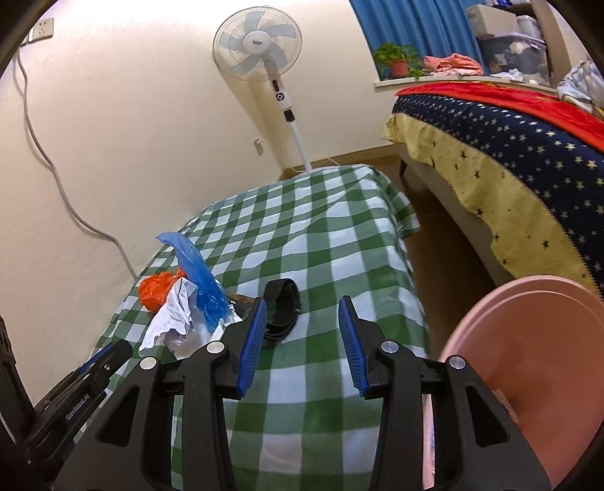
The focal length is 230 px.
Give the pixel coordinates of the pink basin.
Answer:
(528, 359)

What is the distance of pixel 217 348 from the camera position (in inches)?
2.95

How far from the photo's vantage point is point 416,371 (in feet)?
0.20

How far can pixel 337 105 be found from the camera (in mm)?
1211

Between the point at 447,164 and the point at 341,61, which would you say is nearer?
the point at 447,164

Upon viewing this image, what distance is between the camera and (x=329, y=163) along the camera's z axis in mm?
1405

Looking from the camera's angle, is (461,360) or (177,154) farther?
(177,154)

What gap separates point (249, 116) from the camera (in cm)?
112.9

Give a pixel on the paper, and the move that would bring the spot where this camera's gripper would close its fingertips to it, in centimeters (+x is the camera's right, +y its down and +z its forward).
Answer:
(174, 320), offset (-11.8, 3.0, 5.3)

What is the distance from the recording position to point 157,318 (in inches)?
8.11

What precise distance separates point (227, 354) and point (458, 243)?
0.79 metres

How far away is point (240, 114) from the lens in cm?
101.8

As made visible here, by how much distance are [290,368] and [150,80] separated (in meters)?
0.79

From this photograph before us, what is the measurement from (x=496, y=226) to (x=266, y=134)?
1373mm

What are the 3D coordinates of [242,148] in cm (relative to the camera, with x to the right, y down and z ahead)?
(-28.0, -47.1, 99.9)

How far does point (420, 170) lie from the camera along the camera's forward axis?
722 millimetres

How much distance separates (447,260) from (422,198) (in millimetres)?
394

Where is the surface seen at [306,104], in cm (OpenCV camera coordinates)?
(2.8, -87.1, 121.5)

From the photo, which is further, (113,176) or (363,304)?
(113,176)
